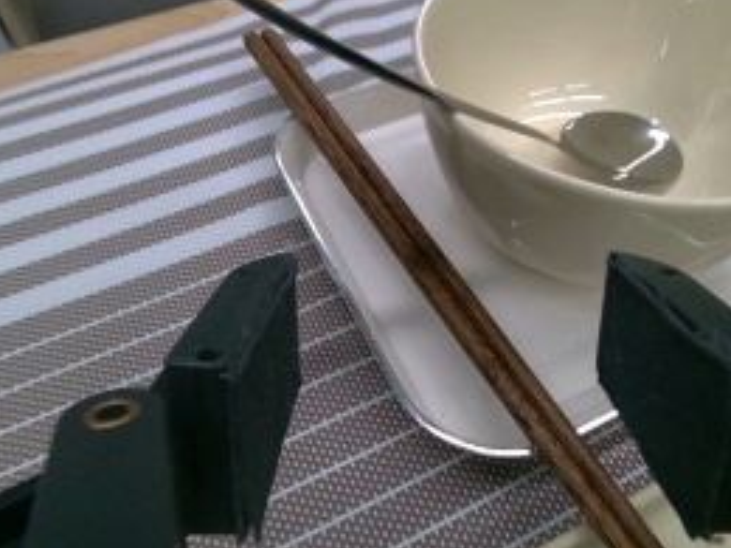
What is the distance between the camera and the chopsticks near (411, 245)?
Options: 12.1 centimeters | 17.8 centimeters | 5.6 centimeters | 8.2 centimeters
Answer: 17.8 centimeters
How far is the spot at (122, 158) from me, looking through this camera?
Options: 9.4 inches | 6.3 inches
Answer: 9.4 inches
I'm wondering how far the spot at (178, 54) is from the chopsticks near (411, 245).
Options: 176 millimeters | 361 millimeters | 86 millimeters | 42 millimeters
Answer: 176 millimeters
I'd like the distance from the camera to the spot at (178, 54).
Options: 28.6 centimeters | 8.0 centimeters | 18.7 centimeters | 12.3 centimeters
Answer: 28.6 centimeters
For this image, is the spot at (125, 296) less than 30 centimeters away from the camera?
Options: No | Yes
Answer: Yes
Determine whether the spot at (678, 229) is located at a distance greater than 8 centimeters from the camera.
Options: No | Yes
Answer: Yes
